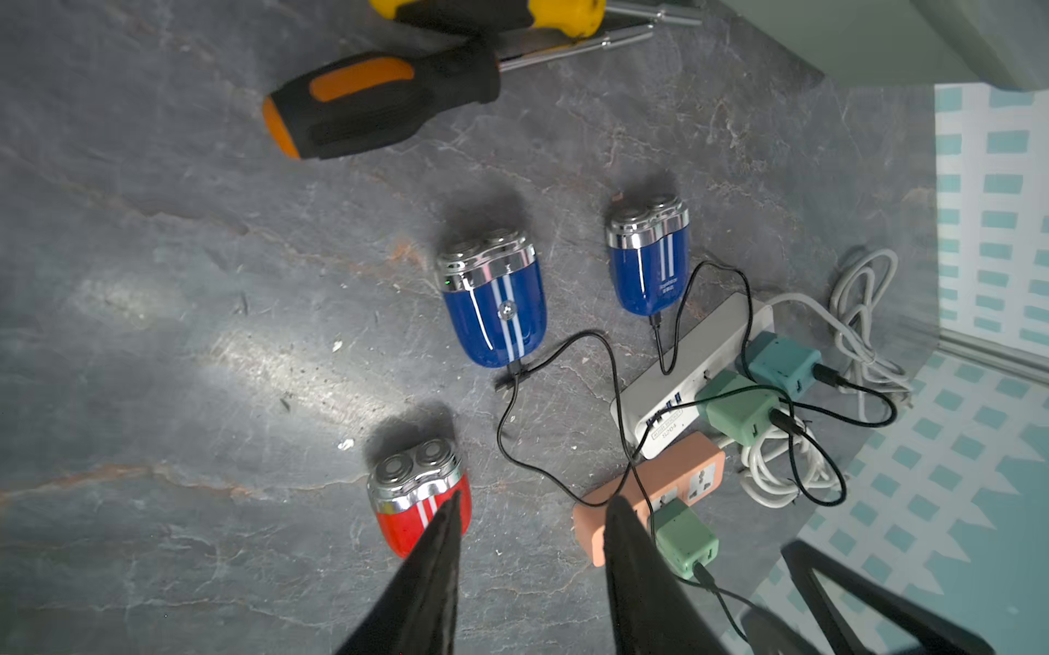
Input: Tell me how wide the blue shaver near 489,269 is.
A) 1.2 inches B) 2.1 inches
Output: B) 2.1 inches
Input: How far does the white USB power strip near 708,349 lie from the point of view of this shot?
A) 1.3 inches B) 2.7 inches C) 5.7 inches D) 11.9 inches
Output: D) 11.9 inches
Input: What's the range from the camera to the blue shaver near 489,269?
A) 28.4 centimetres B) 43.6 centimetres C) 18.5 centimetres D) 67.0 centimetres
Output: C) 18.5 centimetres
